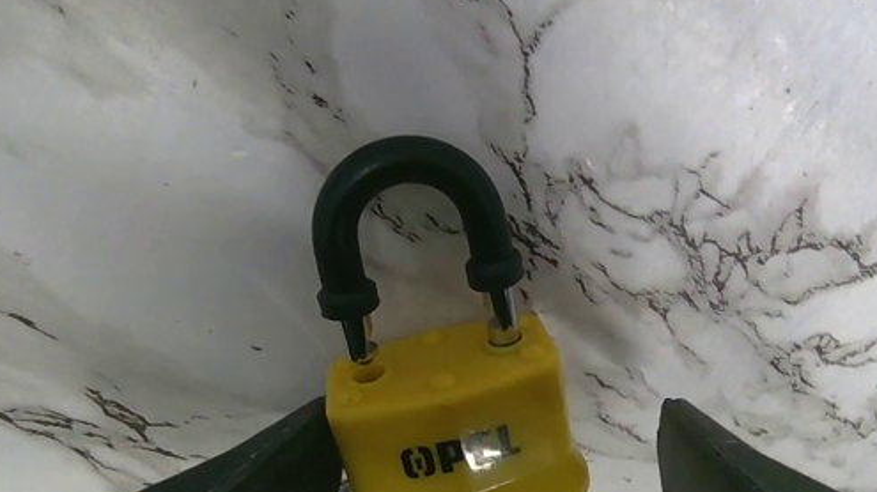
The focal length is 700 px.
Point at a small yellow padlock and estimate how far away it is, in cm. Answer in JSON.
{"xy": [449, 418], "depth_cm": 12.6}
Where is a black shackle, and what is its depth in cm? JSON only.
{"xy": [390, 161], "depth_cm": 11.3}
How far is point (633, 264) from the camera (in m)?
0.144
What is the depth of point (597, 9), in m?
0.114
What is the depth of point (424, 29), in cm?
11.1
